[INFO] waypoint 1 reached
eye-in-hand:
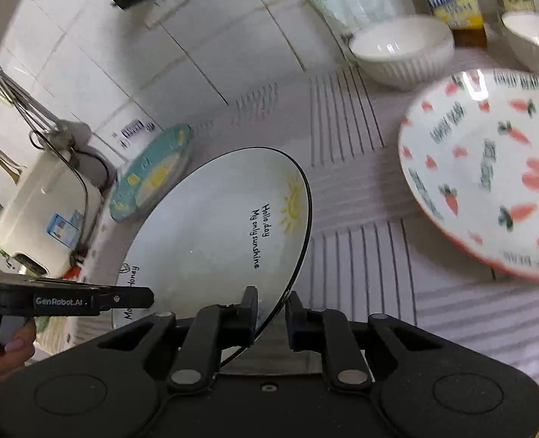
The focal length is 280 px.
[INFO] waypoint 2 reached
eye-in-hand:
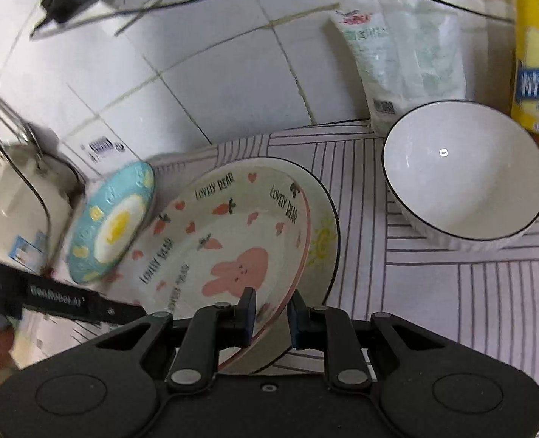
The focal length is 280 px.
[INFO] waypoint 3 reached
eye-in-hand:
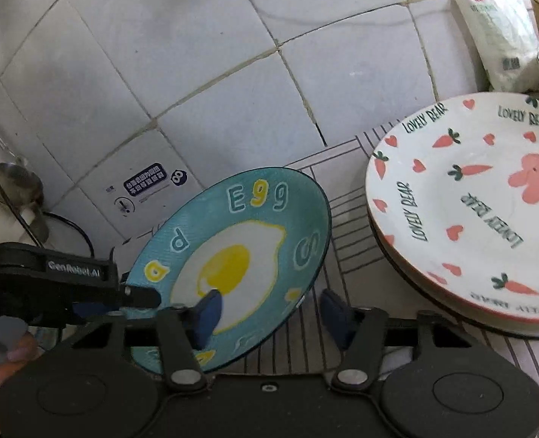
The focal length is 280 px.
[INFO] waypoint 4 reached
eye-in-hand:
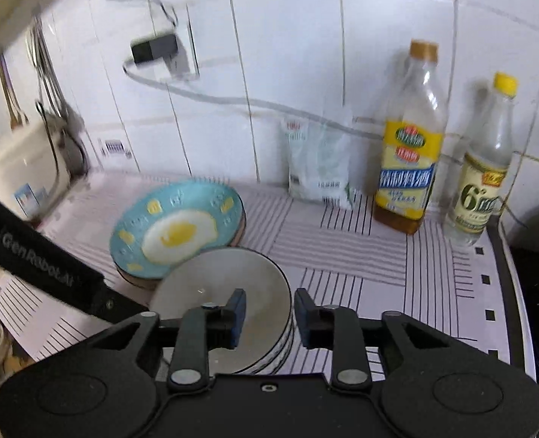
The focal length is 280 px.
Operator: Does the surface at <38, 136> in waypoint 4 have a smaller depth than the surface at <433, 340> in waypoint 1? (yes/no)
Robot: no
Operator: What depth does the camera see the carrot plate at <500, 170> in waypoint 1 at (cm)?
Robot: 15.8 cm
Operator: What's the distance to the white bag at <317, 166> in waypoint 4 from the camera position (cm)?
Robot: 38.0 cm
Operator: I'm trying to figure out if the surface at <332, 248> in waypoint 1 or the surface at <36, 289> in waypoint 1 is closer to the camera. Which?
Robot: the surface at <36, 289> in waypoint 1
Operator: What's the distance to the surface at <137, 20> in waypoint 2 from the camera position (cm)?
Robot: 21.1 cm
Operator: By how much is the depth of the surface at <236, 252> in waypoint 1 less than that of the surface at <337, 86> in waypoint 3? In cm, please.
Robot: 6.7 cm
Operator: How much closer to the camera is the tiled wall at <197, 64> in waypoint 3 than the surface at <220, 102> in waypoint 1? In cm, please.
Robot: 21.3 cm
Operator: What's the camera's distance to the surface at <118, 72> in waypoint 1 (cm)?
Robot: 40.2 cm
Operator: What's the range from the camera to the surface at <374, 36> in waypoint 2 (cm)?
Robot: 16.4 cm
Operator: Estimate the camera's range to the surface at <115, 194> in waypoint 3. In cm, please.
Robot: 32.8 cm
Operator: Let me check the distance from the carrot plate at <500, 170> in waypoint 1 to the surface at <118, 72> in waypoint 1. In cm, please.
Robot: 55.5 cm
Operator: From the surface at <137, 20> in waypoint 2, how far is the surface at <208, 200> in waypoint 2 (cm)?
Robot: 20.7 cm
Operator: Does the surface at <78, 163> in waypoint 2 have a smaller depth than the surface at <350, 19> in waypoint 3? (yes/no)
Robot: no
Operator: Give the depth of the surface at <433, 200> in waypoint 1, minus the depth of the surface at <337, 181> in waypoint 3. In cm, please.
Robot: -6.0 cm
